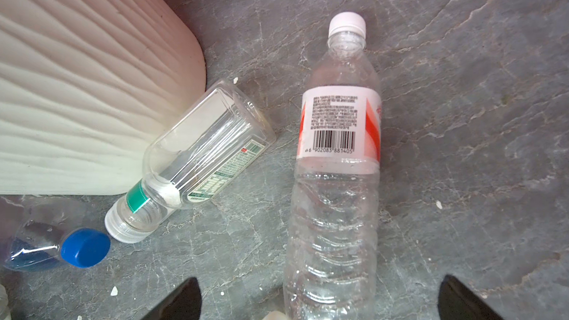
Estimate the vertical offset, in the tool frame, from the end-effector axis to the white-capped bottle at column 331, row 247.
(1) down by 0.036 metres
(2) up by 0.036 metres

(1) down by 0.036 metres

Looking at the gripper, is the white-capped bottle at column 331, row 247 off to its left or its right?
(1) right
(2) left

(1) right

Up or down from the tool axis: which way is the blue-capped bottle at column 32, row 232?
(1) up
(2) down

(2) down

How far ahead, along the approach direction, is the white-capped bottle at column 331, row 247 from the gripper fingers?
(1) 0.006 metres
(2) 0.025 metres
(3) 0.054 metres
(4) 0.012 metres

(3) 0.054 metres

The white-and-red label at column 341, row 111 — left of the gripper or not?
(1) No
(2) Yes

(1) No

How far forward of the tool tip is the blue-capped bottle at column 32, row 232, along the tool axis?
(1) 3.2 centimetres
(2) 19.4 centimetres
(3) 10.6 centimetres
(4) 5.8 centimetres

(3) 10.6 centimetres

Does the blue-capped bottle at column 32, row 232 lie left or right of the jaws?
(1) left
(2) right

(1) left

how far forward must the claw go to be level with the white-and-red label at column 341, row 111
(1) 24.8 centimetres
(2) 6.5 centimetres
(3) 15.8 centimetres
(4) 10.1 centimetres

(4) 10.1 centimetres

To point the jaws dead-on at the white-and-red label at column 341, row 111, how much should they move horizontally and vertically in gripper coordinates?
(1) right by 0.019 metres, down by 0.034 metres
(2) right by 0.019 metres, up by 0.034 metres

(2) right by 0.019 metres, up by 0.034 metres

